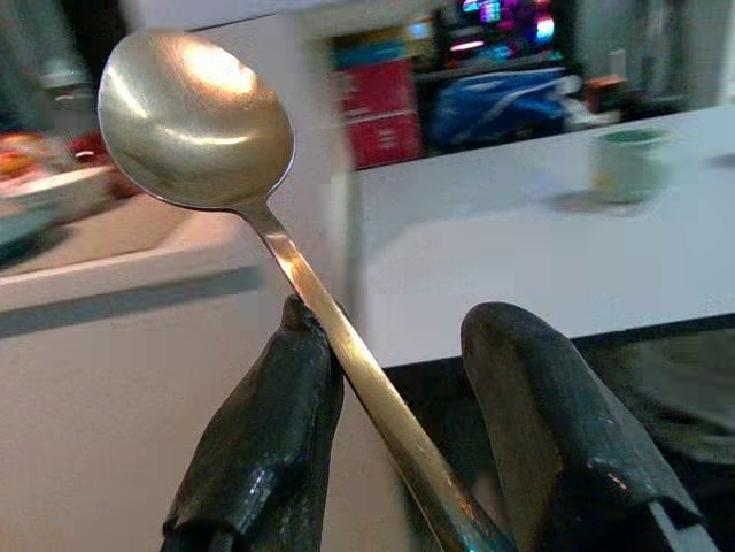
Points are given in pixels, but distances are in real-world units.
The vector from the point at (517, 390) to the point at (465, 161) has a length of 83 centimeters.
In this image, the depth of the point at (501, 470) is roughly 8 centimeters.
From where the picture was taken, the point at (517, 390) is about 7 centimeters away.
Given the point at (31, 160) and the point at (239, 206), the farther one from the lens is the point at (31, 160).
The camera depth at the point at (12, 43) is 86 centimeters.
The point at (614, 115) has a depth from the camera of 95 centimeters.
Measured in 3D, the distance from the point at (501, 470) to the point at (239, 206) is 9 centimeters.
